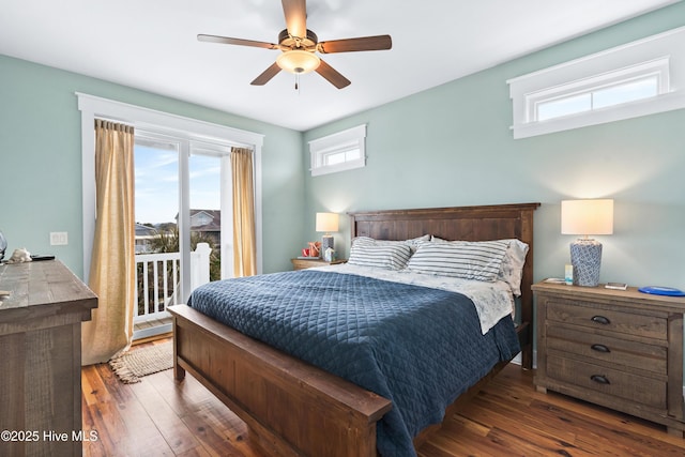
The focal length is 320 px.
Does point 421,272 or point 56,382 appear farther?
point 421,272

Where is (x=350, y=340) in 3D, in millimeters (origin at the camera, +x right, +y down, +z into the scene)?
(34, 482, 1390)

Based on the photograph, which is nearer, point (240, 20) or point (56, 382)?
point (56, 382)

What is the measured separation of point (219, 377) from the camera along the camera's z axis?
80.9 inches

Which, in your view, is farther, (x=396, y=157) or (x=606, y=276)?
(x=396, y=157)

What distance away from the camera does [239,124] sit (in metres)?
4.23

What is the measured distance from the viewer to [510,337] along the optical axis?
2348mm

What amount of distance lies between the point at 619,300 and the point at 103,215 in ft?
13.7

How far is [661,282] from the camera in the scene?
222cm

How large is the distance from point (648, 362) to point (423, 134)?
260cm

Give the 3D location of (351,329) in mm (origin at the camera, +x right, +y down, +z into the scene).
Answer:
(41, 456, 1468)

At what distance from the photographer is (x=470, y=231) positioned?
3076 mm

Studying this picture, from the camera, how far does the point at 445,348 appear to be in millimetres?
1689

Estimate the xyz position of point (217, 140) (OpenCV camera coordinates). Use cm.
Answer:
(-156, -110, 405)

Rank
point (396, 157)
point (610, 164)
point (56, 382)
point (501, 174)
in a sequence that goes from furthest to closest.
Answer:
point (396, 157) → point (501, 174) → point (610, 164) → point (56, 382)

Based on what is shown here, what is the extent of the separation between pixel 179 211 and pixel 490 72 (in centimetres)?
359

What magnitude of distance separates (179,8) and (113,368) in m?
2.91

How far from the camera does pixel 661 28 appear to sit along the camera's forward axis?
7.27 feet

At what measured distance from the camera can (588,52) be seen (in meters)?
2.51

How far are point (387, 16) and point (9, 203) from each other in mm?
3387

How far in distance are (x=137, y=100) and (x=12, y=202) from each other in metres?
1.45

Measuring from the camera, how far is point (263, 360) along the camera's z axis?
1.58 meters

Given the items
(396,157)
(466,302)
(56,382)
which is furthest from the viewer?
(396,157)
